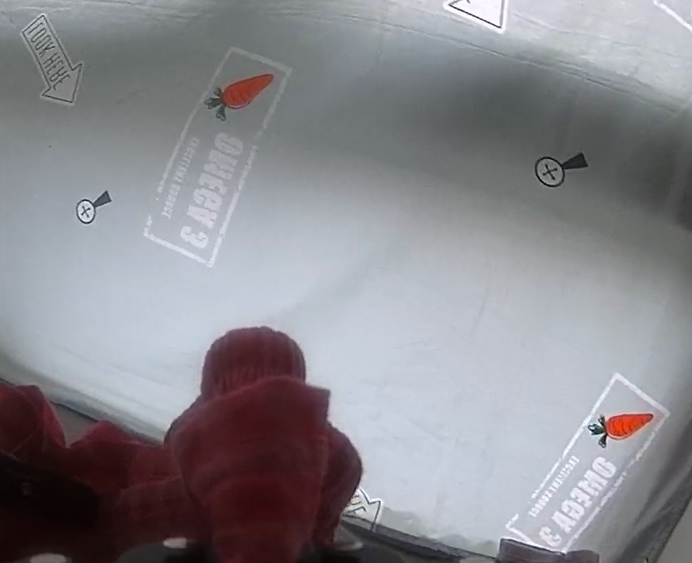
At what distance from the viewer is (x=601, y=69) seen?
1.727ft

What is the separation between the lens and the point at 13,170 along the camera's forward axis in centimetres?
68.2

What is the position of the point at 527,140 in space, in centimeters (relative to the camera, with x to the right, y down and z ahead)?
(17.3, -13.6, 55.0)

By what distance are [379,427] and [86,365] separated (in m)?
0.378

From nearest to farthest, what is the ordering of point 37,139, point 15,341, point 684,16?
point 684,16 → point 37,139 → point 15,341

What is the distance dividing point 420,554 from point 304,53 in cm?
56.1

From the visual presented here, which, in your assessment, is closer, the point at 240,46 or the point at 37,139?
the point at 240,46

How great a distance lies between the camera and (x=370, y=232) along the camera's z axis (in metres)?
0.589

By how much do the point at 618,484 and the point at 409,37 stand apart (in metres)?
0.514

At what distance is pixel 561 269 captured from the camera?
22.26 inches

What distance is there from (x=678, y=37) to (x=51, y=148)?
70.4cm

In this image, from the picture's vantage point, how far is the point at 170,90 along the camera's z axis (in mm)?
607

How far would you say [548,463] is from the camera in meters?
0.611

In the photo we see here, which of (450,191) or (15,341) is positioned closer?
(450,191)

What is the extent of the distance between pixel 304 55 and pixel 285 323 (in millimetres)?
274

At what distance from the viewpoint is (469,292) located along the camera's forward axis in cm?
58.5

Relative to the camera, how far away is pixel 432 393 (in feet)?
2.015

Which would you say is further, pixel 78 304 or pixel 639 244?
pixel 78 304

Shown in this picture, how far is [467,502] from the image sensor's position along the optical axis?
2.098ft

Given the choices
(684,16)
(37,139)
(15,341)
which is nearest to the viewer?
(684,16)

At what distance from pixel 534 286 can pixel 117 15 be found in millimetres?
551

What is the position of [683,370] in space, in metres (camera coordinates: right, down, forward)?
(0.357, 0.079, 0.561)

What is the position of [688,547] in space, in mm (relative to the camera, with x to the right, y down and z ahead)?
(344, 240, 482)
